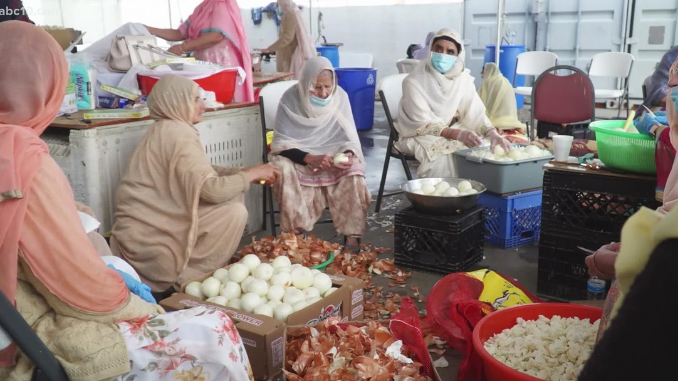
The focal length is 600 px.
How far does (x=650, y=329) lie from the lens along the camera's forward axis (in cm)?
101

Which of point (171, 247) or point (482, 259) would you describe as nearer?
point (171, 247)

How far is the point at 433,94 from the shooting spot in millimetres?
4846

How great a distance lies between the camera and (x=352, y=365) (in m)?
2.14

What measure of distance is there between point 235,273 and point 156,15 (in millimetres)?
12002

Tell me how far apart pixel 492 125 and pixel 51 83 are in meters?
4.14

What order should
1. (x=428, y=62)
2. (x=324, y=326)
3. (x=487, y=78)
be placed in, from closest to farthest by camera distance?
1. (x=324, y=326)
2. (x=428, y=62)
3. (x=487, y=78)

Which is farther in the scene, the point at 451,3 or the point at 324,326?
the point at 451,3

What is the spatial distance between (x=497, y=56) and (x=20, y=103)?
621 cm

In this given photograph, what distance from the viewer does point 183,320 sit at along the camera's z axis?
1.70m

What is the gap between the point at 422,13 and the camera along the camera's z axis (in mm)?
11563

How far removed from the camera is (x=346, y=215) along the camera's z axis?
4202 millimetres

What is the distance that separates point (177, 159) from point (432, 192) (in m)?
1.57

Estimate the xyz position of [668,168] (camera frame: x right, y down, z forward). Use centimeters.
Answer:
(145, -10, 265)

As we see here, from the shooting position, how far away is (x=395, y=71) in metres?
12.1

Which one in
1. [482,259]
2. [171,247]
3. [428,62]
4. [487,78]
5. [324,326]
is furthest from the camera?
[487,78]

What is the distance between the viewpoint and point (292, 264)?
11.0ft

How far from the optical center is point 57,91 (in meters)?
1.86

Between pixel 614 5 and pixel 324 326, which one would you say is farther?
pixel 614 5

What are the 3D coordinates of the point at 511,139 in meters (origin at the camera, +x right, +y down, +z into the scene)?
(1.31, -0.39, 4.55)

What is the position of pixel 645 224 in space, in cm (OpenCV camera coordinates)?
(55, 6, 108)

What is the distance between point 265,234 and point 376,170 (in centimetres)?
238

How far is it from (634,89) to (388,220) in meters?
6.20
